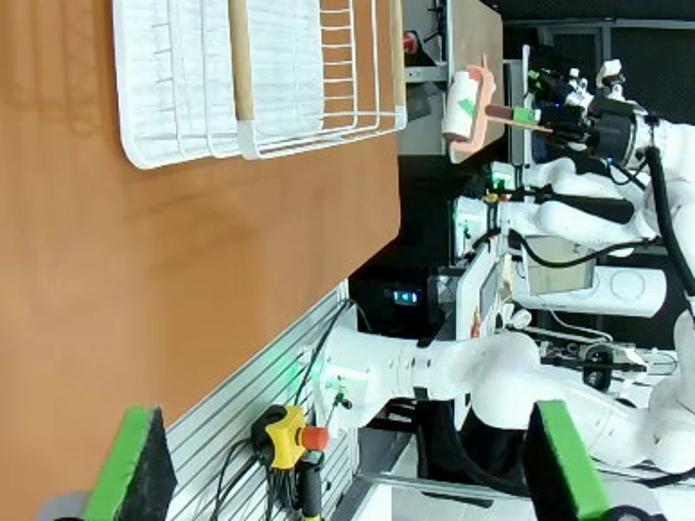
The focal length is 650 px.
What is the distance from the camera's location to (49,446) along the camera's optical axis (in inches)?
17.88

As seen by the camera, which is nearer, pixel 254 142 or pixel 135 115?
pixel 254 142

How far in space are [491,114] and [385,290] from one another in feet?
5.59

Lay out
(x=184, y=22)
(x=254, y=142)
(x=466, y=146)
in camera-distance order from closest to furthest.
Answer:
(x=254, y=142)
(x=184, y=22)
(x=466, y=146)

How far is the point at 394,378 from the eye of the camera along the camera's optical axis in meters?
1.14

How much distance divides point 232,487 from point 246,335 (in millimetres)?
288

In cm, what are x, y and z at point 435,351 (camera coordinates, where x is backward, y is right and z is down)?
(-114.9, 15.7, 16.2)

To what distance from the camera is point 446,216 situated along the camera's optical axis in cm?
242.2

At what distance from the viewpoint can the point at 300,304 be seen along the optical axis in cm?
88.1

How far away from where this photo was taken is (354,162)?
3.502 ft

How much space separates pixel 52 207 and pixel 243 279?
0.999 feet

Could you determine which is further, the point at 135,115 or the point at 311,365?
the point at 311,365

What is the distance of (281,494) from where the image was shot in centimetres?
103.6

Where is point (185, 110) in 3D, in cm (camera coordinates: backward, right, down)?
(-61.3, -15.8, -14.6)

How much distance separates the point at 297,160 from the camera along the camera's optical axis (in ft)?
2.82

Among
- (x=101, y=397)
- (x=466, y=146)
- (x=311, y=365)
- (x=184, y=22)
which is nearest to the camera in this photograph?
(x=101, y=397)

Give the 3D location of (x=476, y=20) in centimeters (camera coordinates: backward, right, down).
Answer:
(-244.6, 51.9, -95.4)

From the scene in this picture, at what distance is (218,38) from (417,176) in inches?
73.01

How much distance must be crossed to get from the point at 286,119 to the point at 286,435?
1.496 ft

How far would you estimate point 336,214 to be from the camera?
3.264ft

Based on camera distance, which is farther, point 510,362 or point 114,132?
point 510,362

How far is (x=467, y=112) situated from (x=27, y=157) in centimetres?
66.6

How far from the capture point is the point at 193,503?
2.656ft
